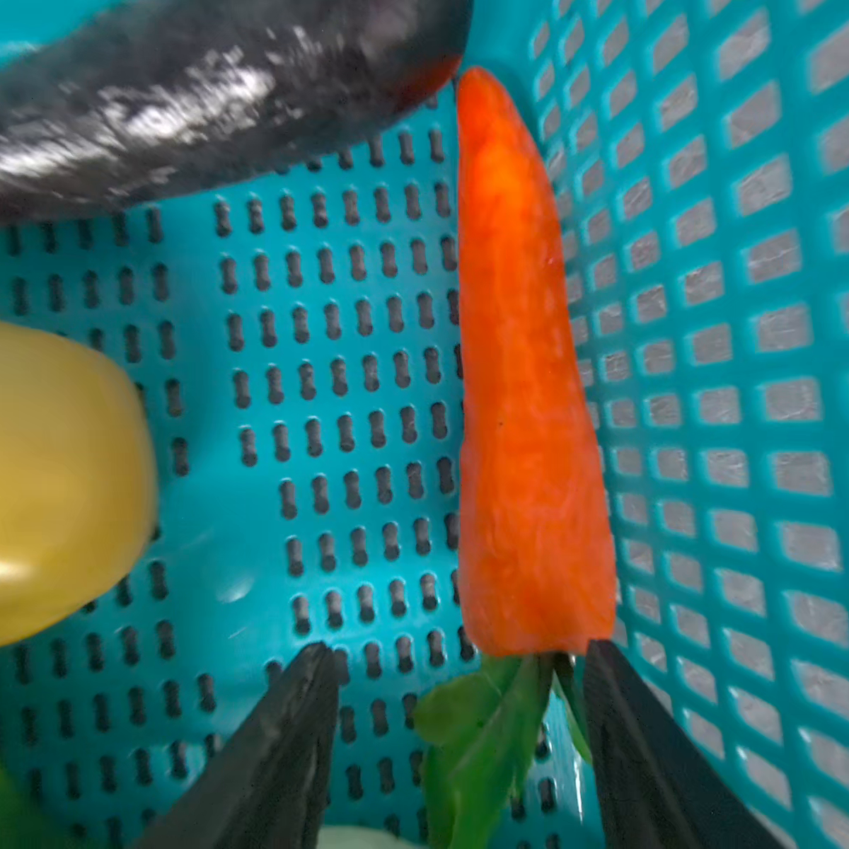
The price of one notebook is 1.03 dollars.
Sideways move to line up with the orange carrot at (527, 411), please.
right by 1.7 centimetres
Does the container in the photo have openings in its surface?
Yes, the container has many small openings in its surface.
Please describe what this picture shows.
The picture shows a teal plastic basket holding an orange carrot with green leaves, a dark eggplant and a rounded yellow object, with two dark gripper fingers at the lower edge.
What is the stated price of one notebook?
The stated price of one notebook is 1.03 dollars.
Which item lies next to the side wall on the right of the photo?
The orange carrot
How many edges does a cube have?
Twelve edges
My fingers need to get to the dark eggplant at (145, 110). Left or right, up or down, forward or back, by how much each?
left by 6.6 centimetres, then up by 9.5 centimetres, then forward by 5.7 centimetres
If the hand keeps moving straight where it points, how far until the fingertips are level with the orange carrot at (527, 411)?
3.6 centimetres
